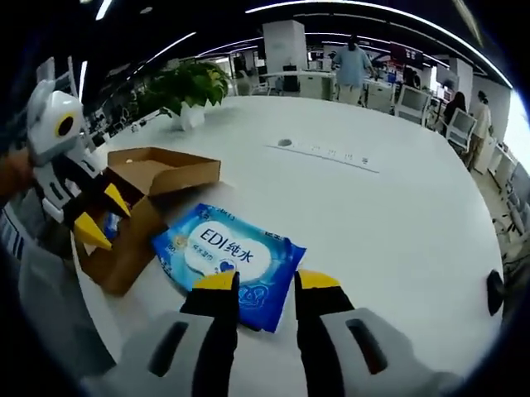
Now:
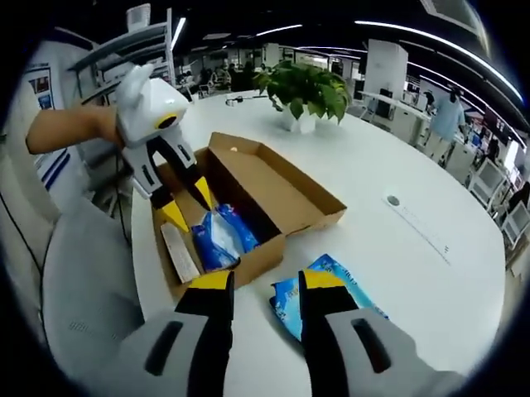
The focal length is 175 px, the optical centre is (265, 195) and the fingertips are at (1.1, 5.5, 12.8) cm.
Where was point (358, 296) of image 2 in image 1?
[240, 228]
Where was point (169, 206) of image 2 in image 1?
[81, 219]
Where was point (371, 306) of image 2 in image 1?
[258, 233]
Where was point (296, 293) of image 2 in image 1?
[177, 245]
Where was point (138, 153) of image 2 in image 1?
[45, 171]
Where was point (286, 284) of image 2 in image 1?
[163, 239]
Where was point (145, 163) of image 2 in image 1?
[52, 180]
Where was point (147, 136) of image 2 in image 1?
[52, 150]
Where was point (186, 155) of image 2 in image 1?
[91, 168]
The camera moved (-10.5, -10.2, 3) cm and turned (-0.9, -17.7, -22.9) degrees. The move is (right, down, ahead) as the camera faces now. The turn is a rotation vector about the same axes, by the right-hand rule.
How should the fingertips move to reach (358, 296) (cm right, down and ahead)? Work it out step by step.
Same point in image 1: (240, 228)
Lens distortion: too large to triangulate
Depth by eye ≈ 18.5 cm
Right of the camera ≈ 12.8 cm
Down from the camera ≈ 13.9 cm
Offset = (right, down, depth) - fingertips = (12.8, 13.9, 18.5) - (1.1, 5.5, 12.8) = (11.7, 8.4, 5.7) cm
Would the fingertips close on that exact spot? no
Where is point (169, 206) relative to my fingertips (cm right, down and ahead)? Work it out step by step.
Same point in image 1: (81, 219)
Lens distortion: too large to triangulate
Depth by eye ≈ 18.9 cm
Right of the camera ≈ -11.7 cm
Down from the camera ≈ 1.3 cm
Offset = (right, down, depth) - fingertips = (-11.7, 1.3, 18.9) - (1.1, 5.5, 12.8) = (-12.8, -4.2, 6.1) cm
Would the fingertips close on that exact spot? no
